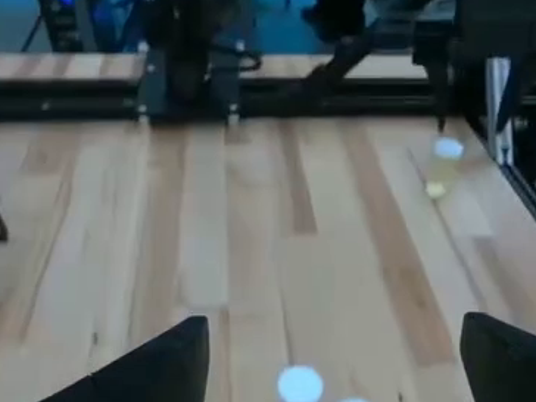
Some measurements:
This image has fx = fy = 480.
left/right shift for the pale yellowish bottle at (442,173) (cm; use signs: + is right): 14
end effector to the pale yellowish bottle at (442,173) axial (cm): 40
